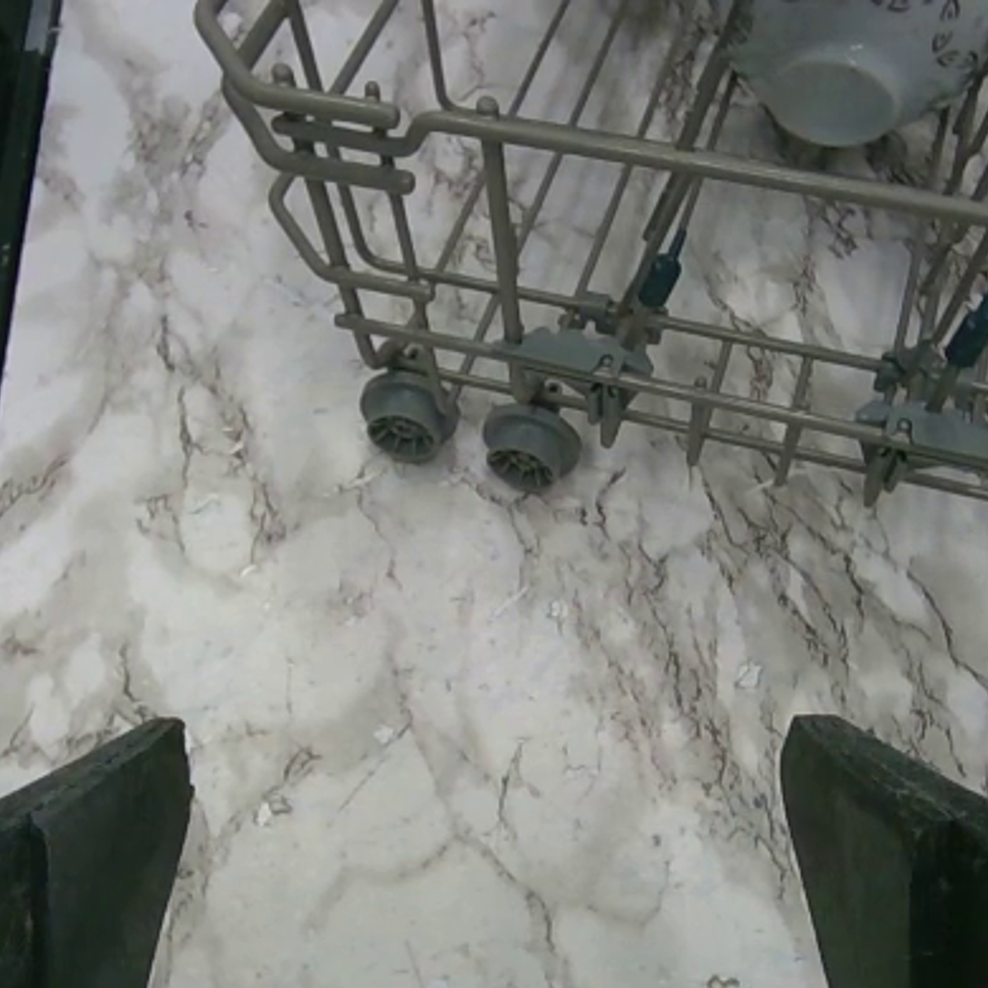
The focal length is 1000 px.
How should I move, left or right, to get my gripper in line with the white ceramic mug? right
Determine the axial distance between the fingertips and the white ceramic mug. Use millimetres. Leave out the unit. 288
